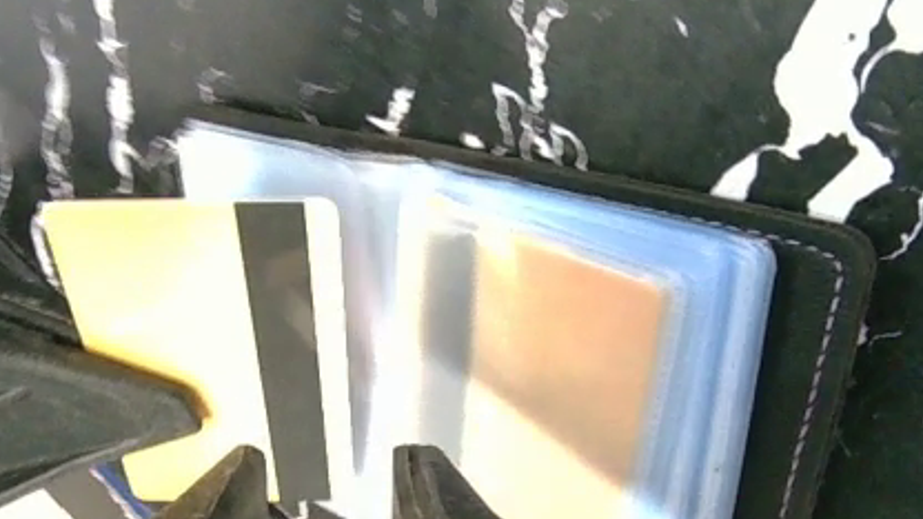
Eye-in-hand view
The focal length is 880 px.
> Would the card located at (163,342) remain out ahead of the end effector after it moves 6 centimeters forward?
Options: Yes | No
No
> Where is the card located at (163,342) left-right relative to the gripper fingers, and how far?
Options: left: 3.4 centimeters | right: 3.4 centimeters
left: 3.4 centimeters
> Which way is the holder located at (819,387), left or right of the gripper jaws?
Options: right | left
right
